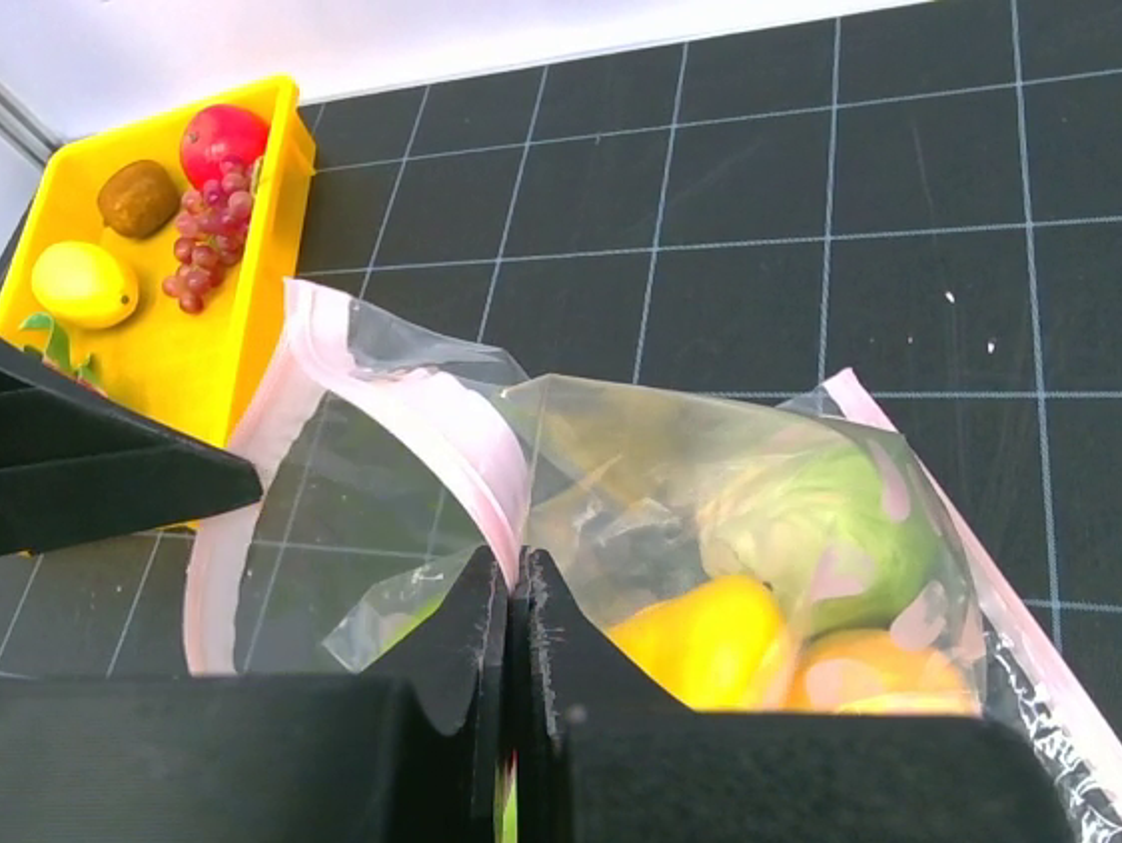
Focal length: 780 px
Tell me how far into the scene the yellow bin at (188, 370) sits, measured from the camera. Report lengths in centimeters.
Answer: About 59.0 cm.
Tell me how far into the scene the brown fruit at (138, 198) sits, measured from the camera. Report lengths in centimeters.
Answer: About 64.7 cm.
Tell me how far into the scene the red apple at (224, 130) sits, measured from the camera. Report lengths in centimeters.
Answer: About 58.9 cm.
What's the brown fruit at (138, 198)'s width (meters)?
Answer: Just about 0.066 m.
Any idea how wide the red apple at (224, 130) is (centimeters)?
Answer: Maybe 6.8 cm.
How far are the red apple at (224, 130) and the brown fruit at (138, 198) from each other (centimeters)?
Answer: The distance is about 11.5 cm.
